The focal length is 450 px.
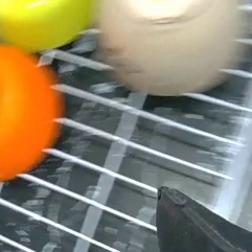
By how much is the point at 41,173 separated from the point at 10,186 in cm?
3.2

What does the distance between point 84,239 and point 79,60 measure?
0.163m

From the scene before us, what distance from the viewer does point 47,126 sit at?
0.349 metres

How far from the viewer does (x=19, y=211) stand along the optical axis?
1.306 ft

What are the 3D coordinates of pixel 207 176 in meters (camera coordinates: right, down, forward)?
(0.065, 0.041, 0.383)

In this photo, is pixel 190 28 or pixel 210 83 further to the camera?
pixel 210 83

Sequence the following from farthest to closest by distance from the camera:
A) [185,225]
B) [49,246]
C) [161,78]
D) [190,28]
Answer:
[49,246] → [161,78] → [190,28] → [185,225]

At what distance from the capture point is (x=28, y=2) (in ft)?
1.127

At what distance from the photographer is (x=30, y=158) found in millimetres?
347

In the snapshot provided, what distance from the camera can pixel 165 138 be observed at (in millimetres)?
395

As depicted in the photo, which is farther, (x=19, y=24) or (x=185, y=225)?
(x=19, y=24)

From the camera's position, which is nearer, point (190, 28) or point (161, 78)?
point (190, 28)

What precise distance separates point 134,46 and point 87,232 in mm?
165

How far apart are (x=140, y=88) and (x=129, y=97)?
6.0cm

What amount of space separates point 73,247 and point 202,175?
0.406 feet

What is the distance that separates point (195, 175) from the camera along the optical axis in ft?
1.264

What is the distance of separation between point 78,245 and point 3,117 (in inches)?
5.27

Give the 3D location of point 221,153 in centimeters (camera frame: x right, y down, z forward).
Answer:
(7.7, 2.3, 38.6)

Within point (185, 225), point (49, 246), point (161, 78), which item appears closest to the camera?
point (185, 225)

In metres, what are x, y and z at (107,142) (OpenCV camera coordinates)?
(-0.018, 0.015, 0.402)

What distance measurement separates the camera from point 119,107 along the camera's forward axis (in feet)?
1.338

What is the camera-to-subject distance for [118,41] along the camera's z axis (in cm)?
32.4

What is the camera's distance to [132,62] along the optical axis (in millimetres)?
327
